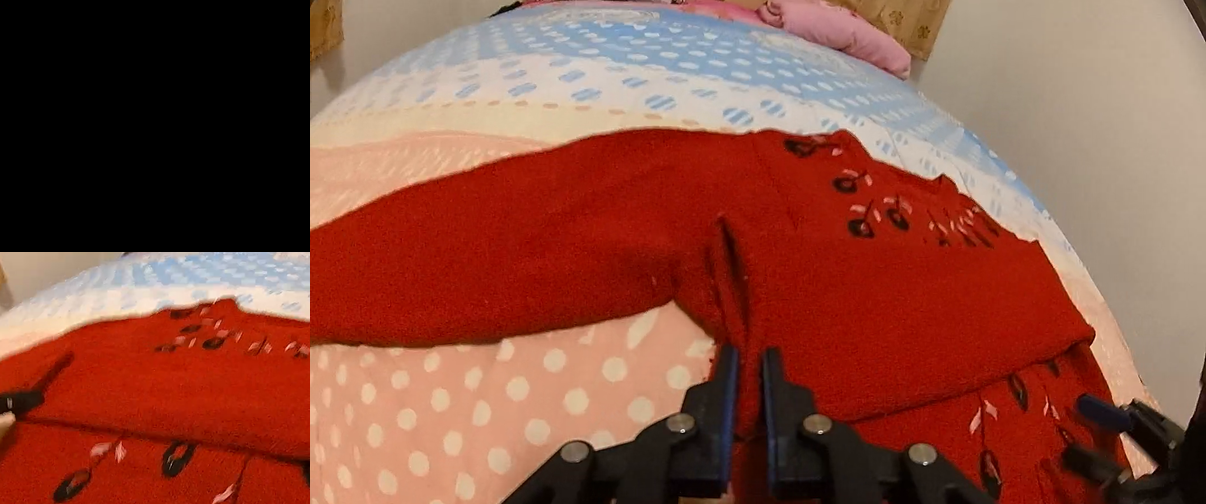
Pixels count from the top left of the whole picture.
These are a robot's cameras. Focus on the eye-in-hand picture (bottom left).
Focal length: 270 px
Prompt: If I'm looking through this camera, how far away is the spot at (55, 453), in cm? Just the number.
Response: 18.4

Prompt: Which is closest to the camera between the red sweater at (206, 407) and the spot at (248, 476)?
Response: spot at (248, 476)

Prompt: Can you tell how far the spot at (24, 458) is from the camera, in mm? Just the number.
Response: 190

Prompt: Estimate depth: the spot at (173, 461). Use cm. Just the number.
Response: 15.3

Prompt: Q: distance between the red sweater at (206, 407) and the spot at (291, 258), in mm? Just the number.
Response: 745

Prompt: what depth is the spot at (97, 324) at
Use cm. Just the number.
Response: 41.2

